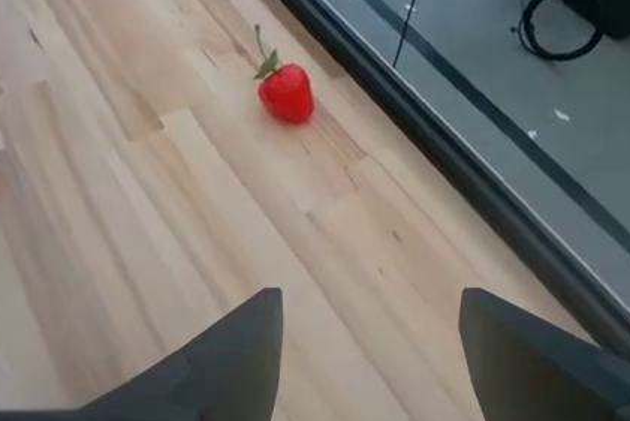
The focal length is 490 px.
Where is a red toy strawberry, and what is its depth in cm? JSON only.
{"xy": [285, 90], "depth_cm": 34.8}
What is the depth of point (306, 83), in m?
0.356
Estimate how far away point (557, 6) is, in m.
2.046
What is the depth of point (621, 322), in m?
0.305
